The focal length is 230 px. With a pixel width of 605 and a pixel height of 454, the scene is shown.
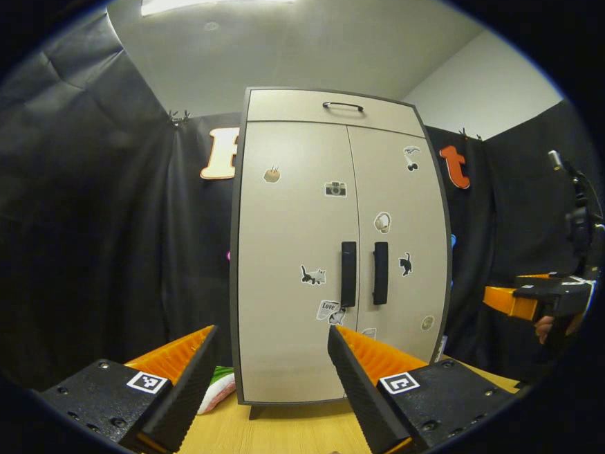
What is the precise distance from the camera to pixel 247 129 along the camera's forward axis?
46.7cm

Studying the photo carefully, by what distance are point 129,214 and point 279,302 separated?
0.59 meters

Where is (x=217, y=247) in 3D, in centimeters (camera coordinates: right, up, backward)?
(-33.1, -9.1, -81.6)

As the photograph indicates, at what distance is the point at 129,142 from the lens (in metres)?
0.52

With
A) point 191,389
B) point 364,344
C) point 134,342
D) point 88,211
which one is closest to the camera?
point 191,389

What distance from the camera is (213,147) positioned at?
84.6cm

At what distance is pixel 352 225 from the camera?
45.7cm

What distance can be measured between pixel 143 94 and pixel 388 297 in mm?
1089

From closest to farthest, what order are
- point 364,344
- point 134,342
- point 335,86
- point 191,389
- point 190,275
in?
point 191,389
point 364,344
point 134,342
point 190,275
point 335,86

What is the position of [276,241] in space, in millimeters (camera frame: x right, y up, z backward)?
(-51, -32, -429)

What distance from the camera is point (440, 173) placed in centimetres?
51.5

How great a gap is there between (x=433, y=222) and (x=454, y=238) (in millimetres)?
500

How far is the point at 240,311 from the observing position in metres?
0.40

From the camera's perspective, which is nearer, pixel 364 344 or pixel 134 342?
pixel 364 344

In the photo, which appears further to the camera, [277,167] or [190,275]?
[190,275]

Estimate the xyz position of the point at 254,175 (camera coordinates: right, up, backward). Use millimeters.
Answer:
(-98, 123, -445)

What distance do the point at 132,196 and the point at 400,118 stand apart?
0.90 m

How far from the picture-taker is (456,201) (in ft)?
2.82

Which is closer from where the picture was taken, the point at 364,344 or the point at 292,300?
the point at 364,344

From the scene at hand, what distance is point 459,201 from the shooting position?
86.2cm

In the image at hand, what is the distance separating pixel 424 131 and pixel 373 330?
2.084 feet

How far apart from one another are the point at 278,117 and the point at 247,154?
14.6cm

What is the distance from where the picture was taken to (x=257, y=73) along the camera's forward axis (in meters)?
1.32
